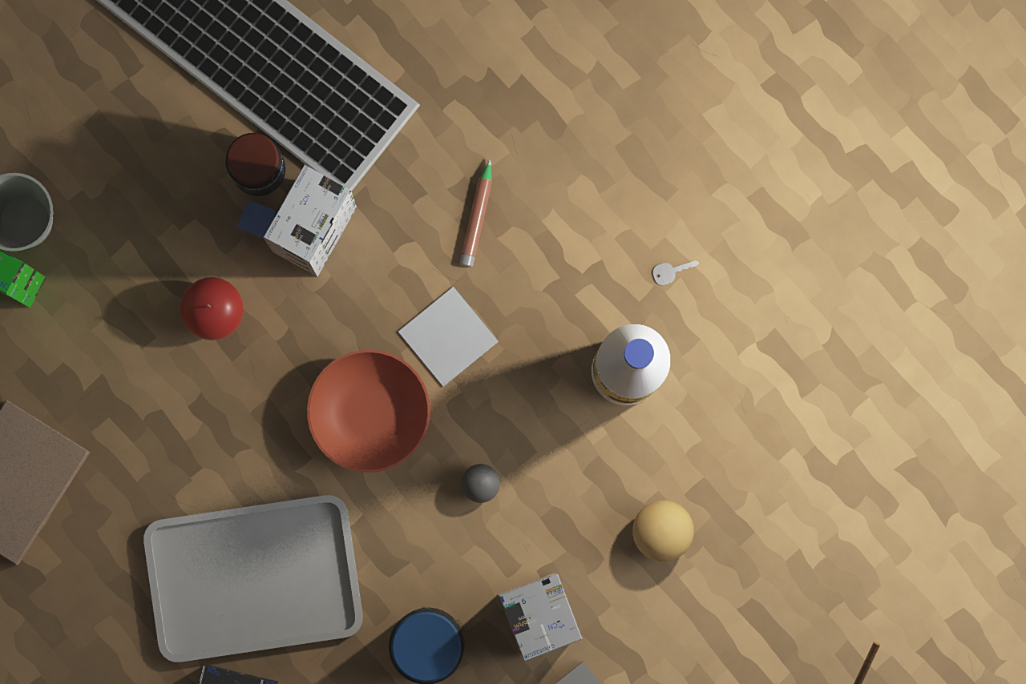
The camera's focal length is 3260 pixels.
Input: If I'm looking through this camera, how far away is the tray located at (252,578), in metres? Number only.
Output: 3.56
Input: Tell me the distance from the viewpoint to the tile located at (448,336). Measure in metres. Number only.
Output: 3.58
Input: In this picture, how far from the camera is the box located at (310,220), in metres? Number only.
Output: 3.43
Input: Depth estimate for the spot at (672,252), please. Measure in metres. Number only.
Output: 3.60
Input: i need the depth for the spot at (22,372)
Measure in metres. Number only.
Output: 3.58
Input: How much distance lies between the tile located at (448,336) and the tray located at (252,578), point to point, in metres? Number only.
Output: 0.34
